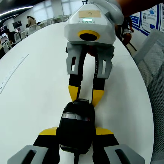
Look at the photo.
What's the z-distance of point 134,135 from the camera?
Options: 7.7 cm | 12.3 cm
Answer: 12.3 cm
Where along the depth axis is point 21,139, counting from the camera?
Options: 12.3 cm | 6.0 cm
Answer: 12.3 cm
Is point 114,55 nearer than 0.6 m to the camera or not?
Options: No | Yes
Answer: Yes
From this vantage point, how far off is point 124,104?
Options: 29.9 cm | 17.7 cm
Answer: 17.7 cm
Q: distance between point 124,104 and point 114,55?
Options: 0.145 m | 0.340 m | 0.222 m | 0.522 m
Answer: 0.222 m
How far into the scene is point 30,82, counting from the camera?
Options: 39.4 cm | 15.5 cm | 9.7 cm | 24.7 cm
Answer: 24.7 cm
